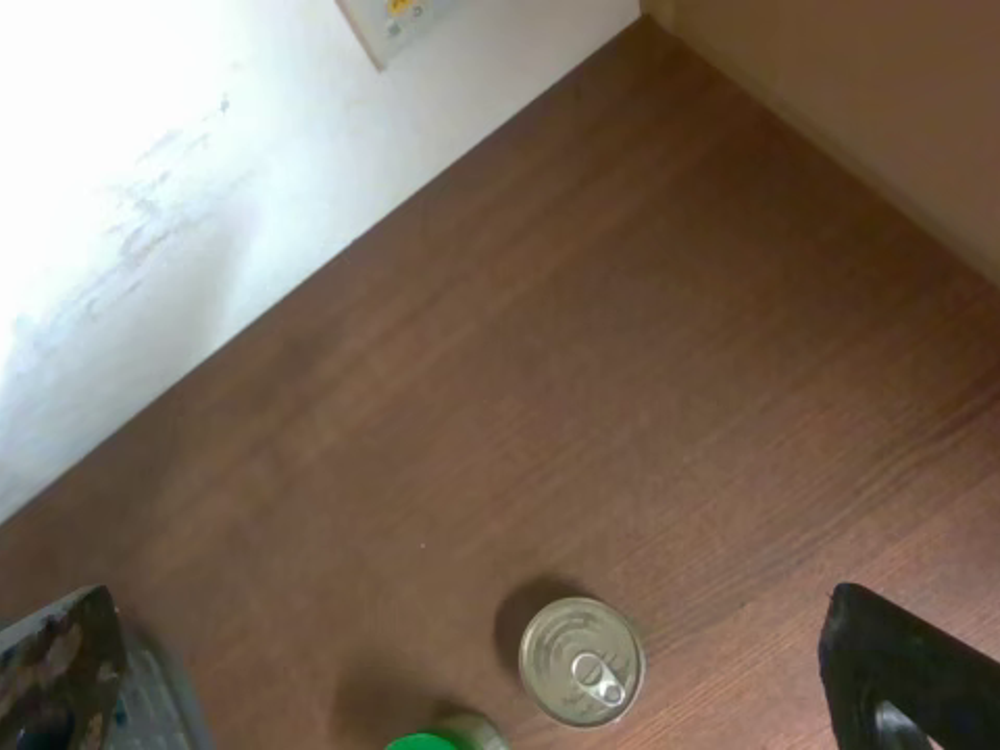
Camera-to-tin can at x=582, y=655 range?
~41.2 cm.
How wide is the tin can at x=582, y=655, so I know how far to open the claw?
~7.5 cm.
